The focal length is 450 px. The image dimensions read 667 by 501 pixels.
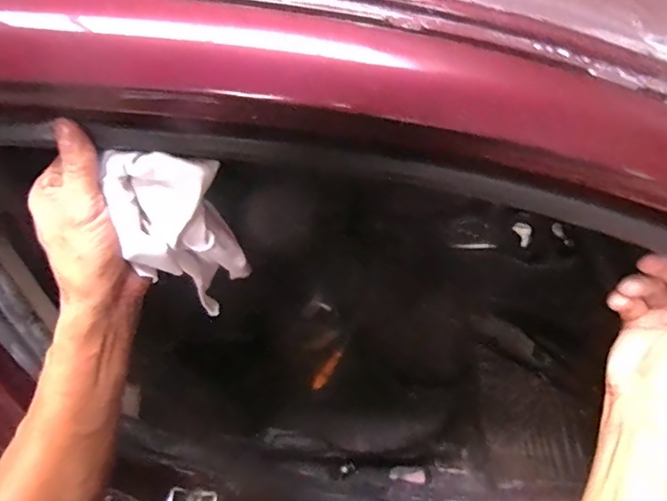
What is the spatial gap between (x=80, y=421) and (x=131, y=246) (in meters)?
0.152

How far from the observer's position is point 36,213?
1.071 ft

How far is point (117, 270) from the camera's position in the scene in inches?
12.84

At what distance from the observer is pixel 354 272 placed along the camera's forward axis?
1.146m

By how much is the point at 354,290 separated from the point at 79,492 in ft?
2.647

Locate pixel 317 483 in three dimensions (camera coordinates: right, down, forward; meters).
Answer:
(-0.036, 0.522, 1.010)

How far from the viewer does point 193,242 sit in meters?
0.342

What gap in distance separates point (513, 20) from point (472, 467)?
99.4 centimetres

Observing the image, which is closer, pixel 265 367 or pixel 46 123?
pixel 46 123

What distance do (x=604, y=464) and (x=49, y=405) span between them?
1.371ft

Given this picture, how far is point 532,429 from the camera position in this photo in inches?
45.45

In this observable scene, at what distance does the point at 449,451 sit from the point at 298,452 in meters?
0.356

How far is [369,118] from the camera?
0.280 metres

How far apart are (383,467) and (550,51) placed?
3.422 feet

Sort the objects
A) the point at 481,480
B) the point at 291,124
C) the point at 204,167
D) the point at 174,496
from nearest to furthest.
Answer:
the point at 291,124 → the point at 204,167 → the point at 174,496 → the point at 481,480

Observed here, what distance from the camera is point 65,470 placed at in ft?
1.186

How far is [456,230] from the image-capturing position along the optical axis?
1207 millimetres

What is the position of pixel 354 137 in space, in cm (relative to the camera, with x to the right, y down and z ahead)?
(1.4, -7.3, 29.4)

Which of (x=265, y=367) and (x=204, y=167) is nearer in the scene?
(x=204, y=167)

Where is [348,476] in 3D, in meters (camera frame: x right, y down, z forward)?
(0.037, 0.549, 1.089)

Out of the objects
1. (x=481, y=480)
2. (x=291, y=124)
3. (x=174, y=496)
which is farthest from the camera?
(x=481, y=480)

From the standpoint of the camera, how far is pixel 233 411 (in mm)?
1058

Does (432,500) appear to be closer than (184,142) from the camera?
No
